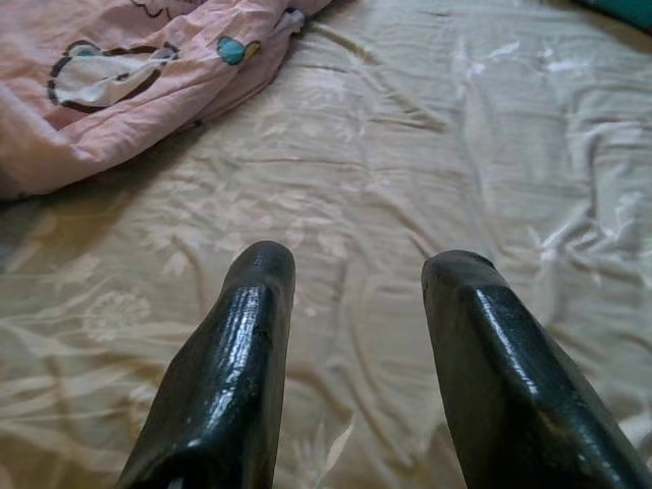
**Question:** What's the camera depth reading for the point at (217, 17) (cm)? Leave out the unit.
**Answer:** 62.2

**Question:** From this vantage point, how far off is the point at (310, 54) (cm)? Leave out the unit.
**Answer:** 66.7

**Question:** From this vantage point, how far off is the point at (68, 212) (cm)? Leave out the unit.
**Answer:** 46.2

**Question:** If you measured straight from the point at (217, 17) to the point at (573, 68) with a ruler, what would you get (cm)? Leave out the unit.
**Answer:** 56.1

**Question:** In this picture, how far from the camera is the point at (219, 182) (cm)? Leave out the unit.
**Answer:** 49.3

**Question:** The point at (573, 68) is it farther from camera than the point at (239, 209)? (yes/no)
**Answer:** yes

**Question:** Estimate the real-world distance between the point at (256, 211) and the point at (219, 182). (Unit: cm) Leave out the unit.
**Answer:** 6.7

